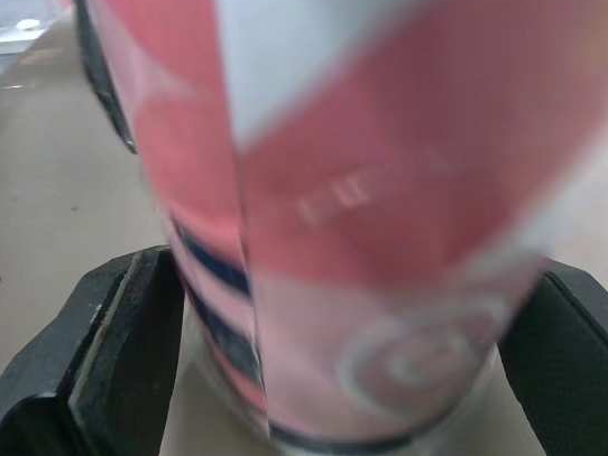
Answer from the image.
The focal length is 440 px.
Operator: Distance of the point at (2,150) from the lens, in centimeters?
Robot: 15.0 centimeters.
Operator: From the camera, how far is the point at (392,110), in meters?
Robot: 0.048 meters.
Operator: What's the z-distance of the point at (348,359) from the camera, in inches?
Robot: 2.4 inches.
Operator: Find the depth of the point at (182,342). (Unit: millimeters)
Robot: 98 millimeters.
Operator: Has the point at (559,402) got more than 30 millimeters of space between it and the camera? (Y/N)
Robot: Y.
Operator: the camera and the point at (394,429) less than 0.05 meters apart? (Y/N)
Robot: N.
